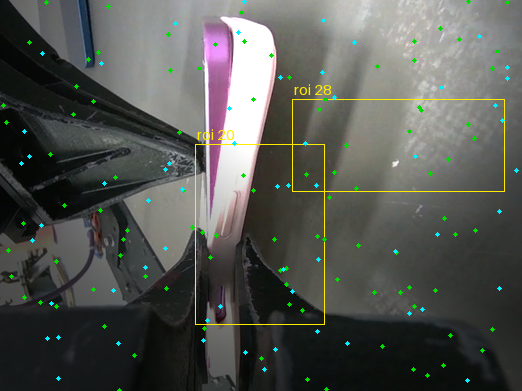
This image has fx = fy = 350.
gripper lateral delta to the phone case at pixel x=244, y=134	Right: 7 millimetres.
